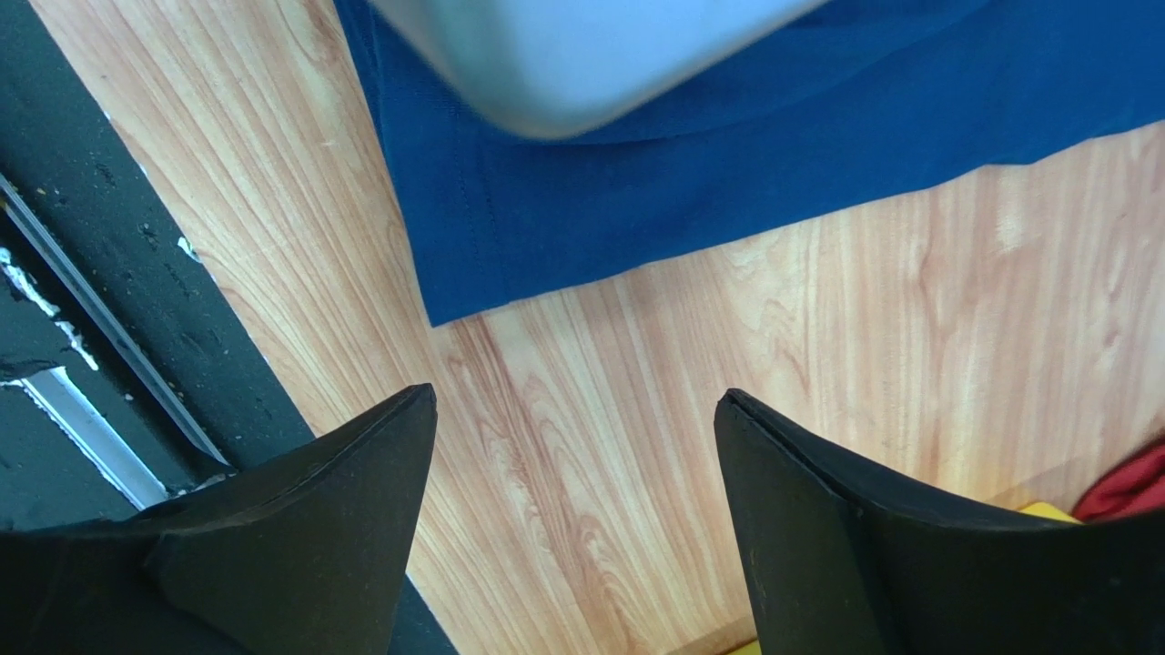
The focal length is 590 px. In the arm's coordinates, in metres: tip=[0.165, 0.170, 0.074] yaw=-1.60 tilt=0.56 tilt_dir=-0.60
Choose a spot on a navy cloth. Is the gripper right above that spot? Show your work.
Navy cloth: at (899, 92)
Going straight down, the gripper lands at: (517, 307)
Offset right in the image ≈ 0.137 m
Offset up in the image ≈ 0.066 m
Image right, in the arm's axes = (cos(yaw), sin(yaw)) = (cos(-1.60), sin(-1.60)) = (-0.029, -1.000)
Image up, in the arm's axes = (-sin(yaw), cos(yaw)) = (1.000, -0.029)
Move = offset right * image right + offset up * image up = 0.137 * (-0.029, -1.000) + 0.066 * (1.000, -0.029) = (0.062, -0.139) m
New position = tip + move = (0.165, 0.170) + (0.062, -0.139) = (0.227, 0.031) m
Length of the move = sqrt(0.062^2 + (-0.139)^2) = 0.152 m
Lined up (within 0.02 m)? 0.152 >= 0.02, so no
